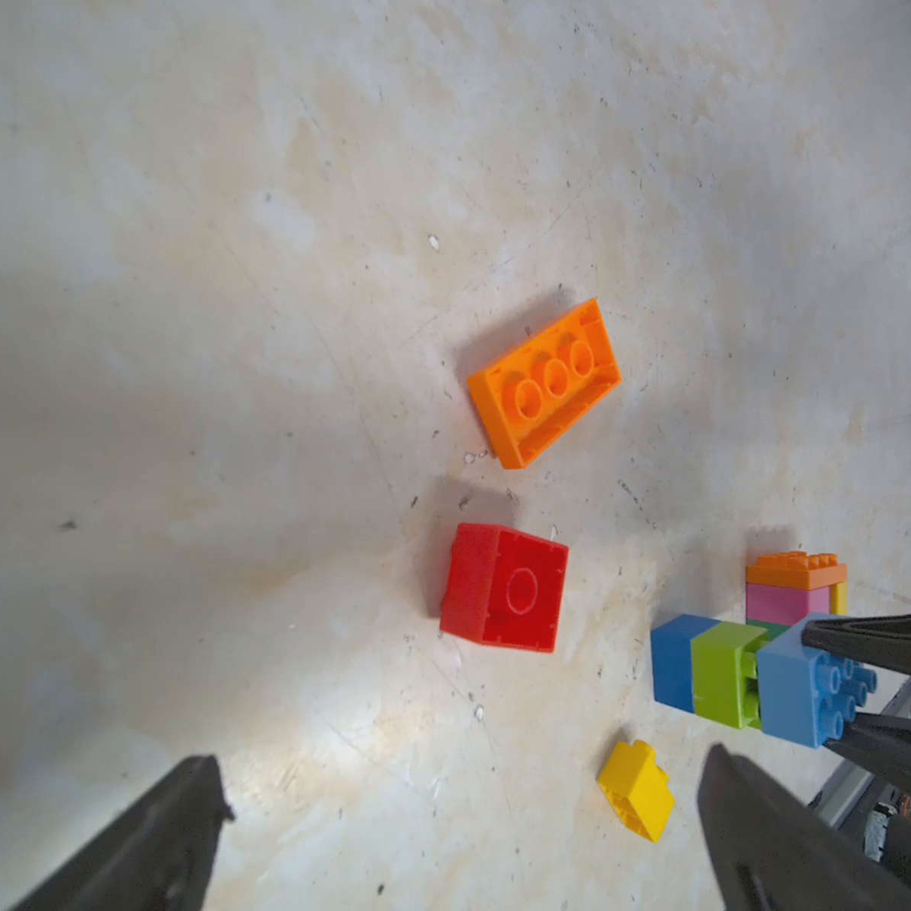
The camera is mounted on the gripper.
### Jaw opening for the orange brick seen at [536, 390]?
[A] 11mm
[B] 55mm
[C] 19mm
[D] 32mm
D

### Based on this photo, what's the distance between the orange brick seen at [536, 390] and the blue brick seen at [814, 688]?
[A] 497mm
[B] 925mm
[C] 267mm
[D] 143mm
D

